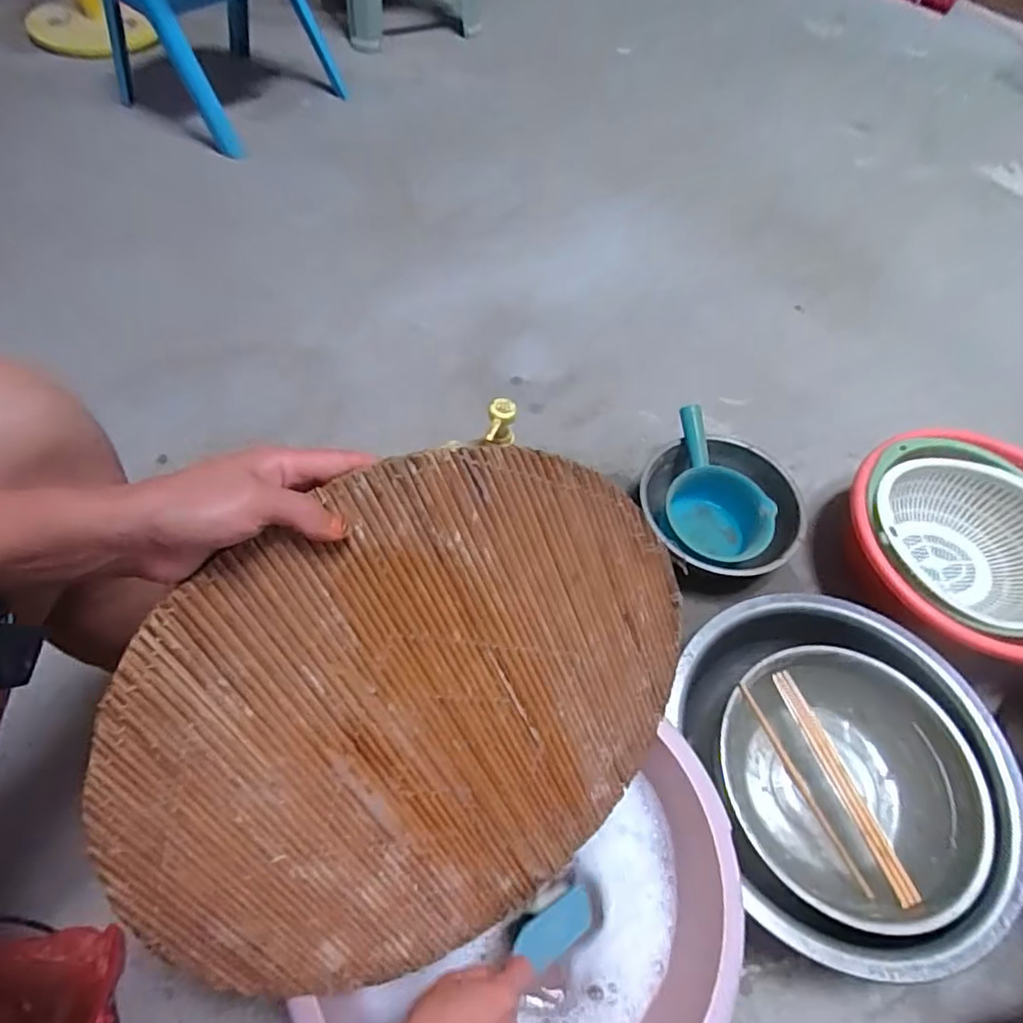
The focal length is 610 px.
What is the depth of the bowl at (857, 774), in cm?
65.2
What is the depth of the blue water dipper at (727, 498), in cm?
82.9
